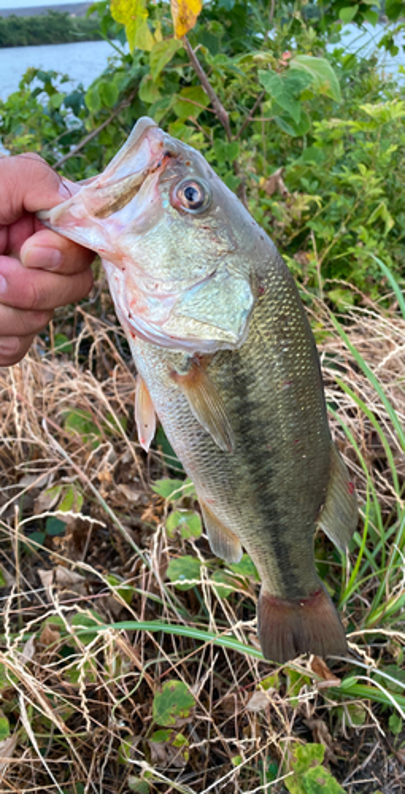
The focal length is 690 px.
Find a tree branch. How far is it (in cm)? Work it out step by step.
Position in the image: (208, 88)
Opposite edges: (185, 37), (229, 140)
Apparent span = √((229 − 185)² + (140 − 37)²) = 112 px
Physical span ≈ 12.0 cm
Distance = focal length × physical span ÷ apparent span = 690 × 12.0 ÷ 112 = 73.9 cm
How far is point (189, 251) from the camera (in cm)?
44.1
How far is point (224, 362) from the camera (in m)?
0.450
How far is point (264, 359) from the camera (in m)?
0.450
